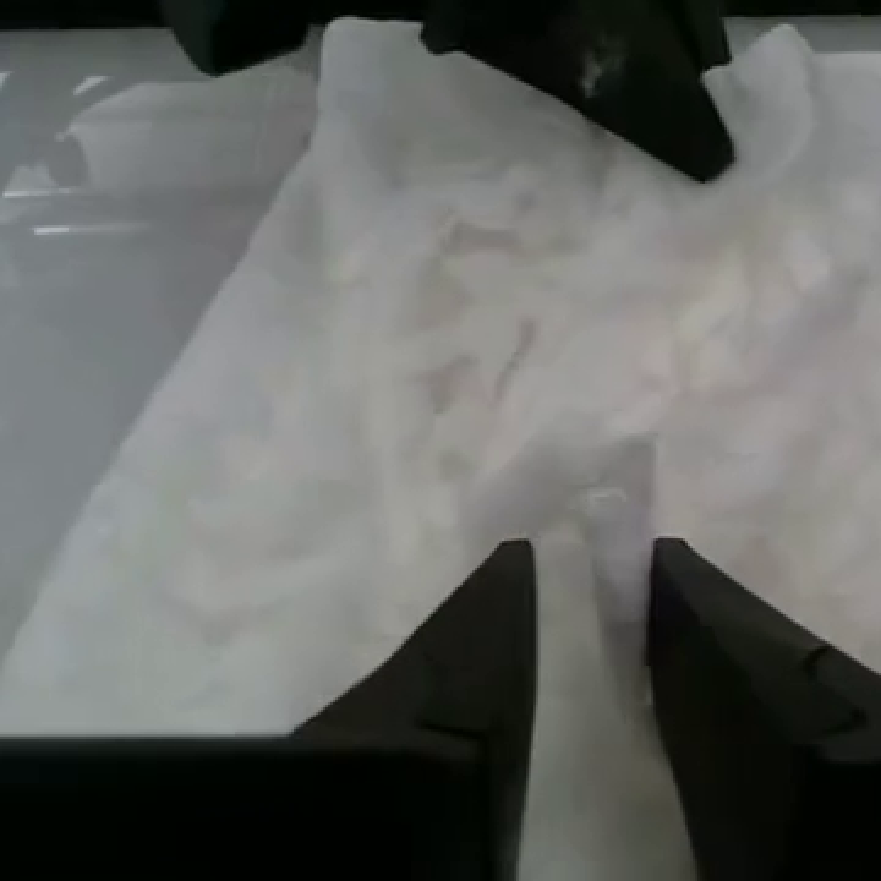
Q1. how far do the fingers have to go forward to get to the white cloth at (554,346)
A1. 0.079 metres

Q2. Determine the lateral and vertical displacement of the end effector required to align it with the white cloth at (554,346) in the gripper's frame.
A2. left: 0.001 metres; up: 0.014 metres

